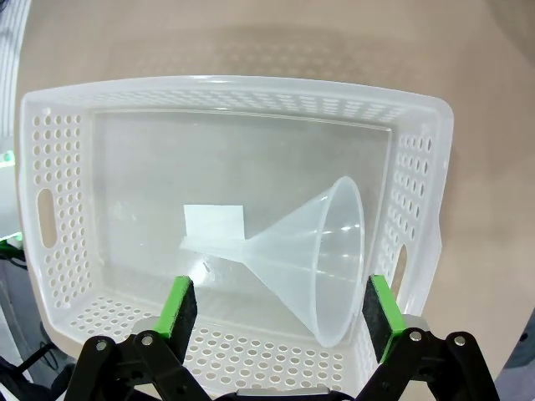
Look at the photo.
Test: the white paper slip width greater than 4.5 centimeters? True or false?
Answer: false
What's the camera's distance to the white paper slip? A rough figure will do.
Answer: 24 centimeters
